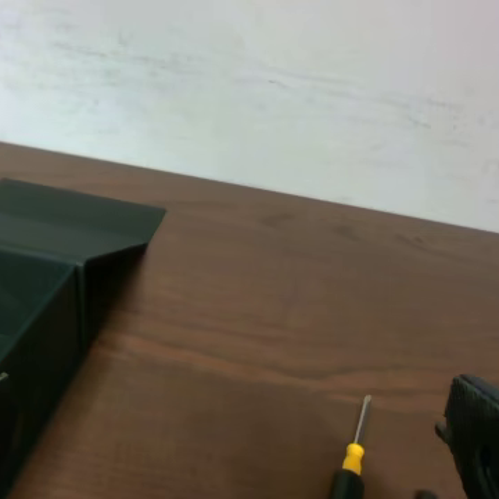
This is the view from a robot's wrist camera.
> How far does the arm still need to advance before the fingertips are even with the small screwdriver at pixel (351, 465), in centimetres?
11.7 cm in the pointing direction.
> what in-plane offset gets the end effector aligned with the small screwdriver at pixel (351, 465) in the wrist cam view
Answer in centimetres.
I'd say 7.3 cm to the right and 15.7 cm down.
